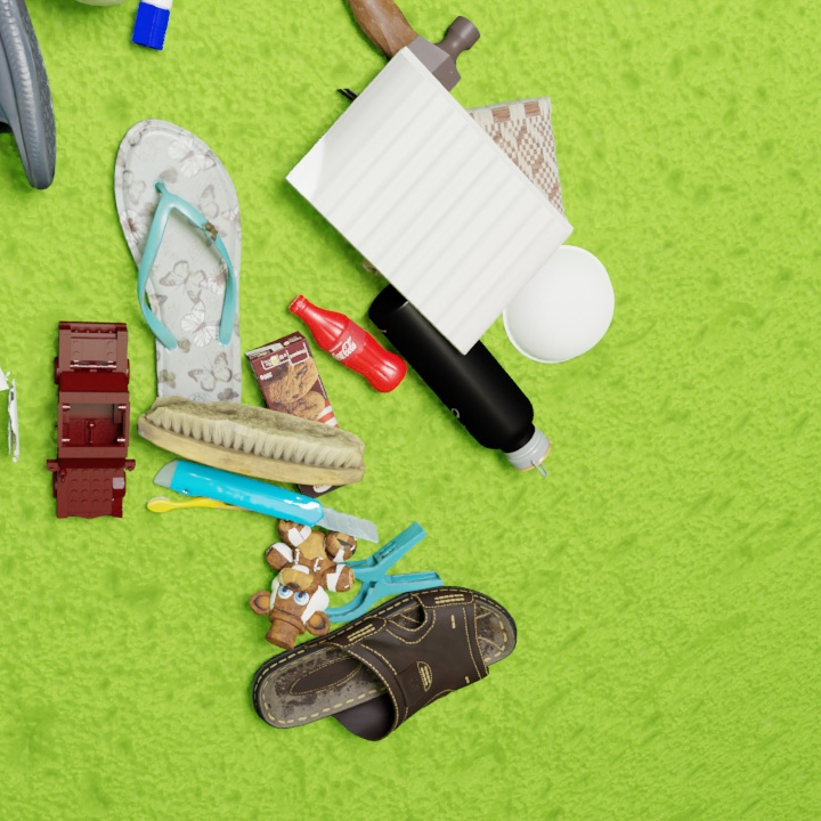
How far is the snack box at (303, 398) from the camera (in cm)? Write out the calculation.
Edges: (272, 340), (333, 490)
Physical size across the line of sight ≈ 14.3 cm
Size in the image = √((333 - 272)² + (490 - 340)²) = 162 px
Focal length ≈ 1050 px
Depth = focal length · physical size / size in the image = 1050 · 14.3 / 162 = 92.7 cm
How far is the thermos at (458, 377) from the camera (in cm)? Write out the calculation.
Edges: (384, 287), (542, 464)
Physical size across the line of sight ≈ 21.3 cm
Size in the image = √((542 - 384)² + (464 - 287)²) = 237 px
Depth = focal length · physical size / size in the image = 1050 · 21.3 / 237 = 94.4 cm
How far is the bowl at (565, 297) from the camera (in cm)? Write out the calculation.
Edges: (602, 263), (521, 354)
Physical size across the line of sight ≈ 11.1 cm
Size in the image = √((602 - 521)² + (354 - 263)²) = 122 px
Depth = focal length · physical size / size in the image = 1050 · 11.1 / 122 = 95.5 cm
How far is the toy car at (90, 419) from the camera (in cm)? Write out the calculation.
Edges: (90, 322), (90, 518)
Physical size across the line of sight ≈ 16.2 cm
Size in the image = 518 - 322 = 196 px
Depth = focal length · physical size / size in the image = 1050 · 16.2 / 196 = 86.8 cm
